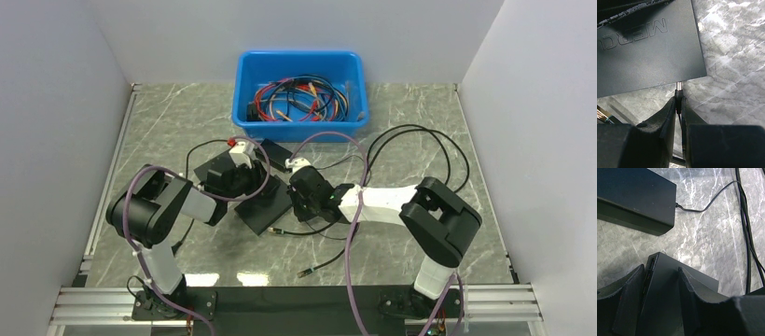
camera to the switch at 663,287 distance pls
13.9 cm
